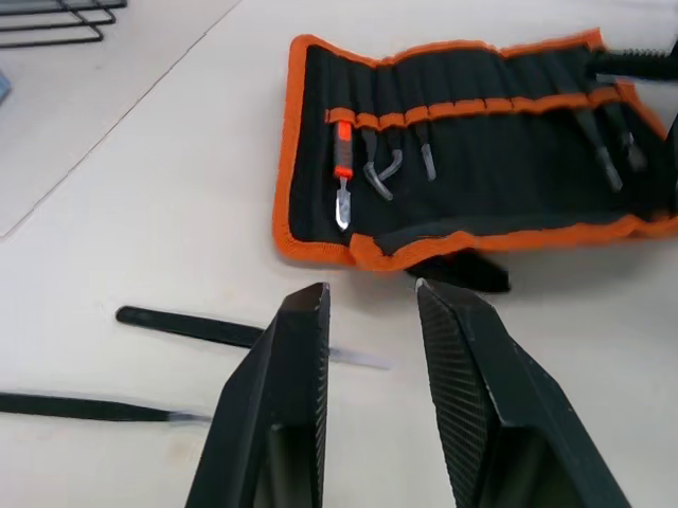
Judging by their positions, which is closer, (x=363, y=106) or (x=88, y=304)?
(x=88, y=304)

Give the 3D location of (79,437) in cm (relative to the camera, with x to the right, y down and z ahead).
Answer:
(-10.0, 7.1, 15.9)

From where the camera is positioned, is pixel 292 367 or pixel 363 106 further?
pixel 363 106

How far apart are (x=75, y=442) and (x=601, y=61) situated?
0.999 feet

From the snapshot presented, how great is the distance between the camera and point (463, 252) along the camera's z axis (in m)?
0.19

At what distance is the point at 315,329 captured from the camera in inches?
2.80

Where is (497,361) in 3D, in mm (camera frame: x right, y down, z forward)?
(25, 17, 65)

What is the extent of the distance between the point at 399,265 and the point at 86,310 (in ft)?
0.48

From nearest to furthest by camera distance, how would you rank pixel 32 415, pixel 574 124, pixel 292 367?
pixel 292 367, pixel 32 415, pixel 574 124

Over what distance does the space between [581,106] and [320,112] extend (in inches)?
5.81

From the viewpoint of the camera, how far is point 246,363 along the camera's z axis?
0.07 meters

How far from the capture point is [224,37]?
32.2 centimetres

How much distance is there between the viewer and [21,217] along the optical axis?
231mm

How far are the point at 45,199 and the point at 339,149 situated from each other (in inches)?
6.77

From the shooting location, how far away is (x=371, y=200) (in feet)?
0.69

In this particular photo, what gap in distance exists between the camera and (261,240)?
20.6 centimetres

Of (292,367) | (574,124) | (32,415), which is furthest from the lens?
(574,124)

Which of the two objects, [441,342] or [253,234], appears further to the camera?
[253,234]

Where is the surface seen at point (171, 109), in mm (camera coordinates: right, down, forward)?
(-111, -95, 275)

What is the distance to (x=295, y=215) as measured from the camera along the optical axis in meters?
0.20

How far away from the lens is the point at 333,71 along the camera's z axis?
0.26 metres

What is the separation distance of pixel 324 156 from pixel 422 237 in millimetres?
85

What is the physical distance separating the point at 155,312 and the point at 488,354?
0.530ft
